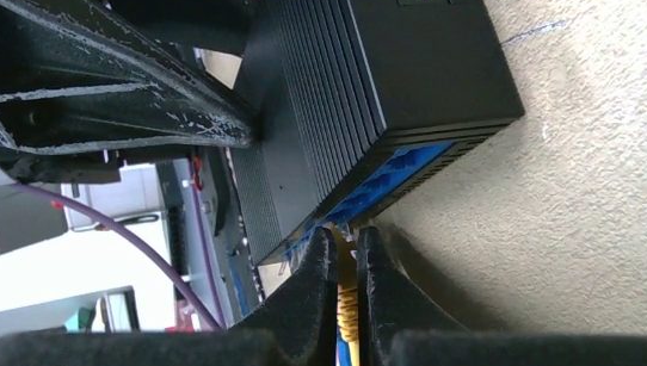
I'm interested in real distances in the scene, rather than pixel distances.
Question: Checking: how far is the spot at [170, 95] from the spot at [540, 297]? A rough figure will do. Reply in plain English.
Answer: The Euclidean distance from the spot at [170, 95] to the spot at [540, 297] measures 120mm.

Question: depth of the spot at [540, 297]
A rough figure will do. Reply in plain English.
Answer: By my estimate, the spot at [540, 297] is 95mm from the camera.

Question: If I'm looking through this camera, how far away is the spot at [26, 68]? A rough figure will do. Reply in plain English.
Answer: Seen from the camera, the spot at [26, 68] lies at a depth of 163mm.

